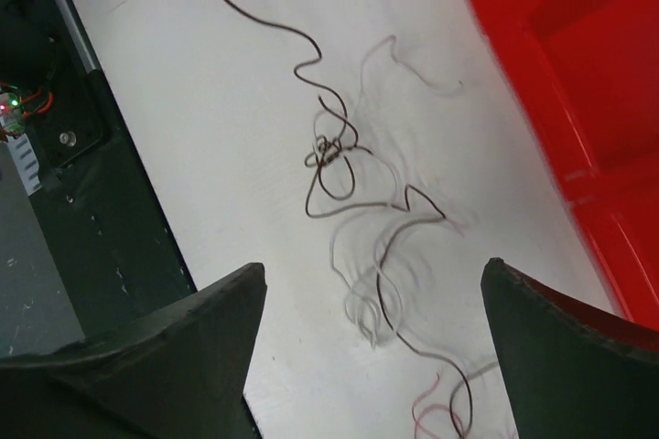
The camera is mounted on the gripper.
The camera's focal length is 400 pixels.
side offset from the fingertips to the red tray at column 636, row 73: 17 cm right
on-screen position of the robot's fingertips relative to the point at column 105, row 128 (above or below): below
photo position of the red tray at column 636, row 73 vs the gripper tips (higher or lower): higher
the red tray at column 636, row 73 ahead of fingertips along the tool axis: 16 cm
